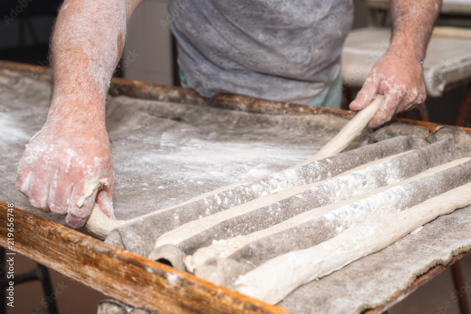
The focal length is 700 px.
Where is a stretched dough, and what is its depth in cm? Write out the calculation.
Position in the image: (330, 149)
Opposite edges: (90, 231), (382, 99)
Span in pixels = sqrt((382 - 90)**2 + (231 - 99)**2) = 320 px
True span ~ 43.0 cm
Distance = focal length * true span / span in pixels = 700 * 43.0 / 320 = 94.1 cm
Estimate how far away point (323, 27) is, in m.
1.193
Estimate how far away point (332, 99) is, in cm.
136.1
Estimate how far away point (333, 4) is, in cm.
119.6
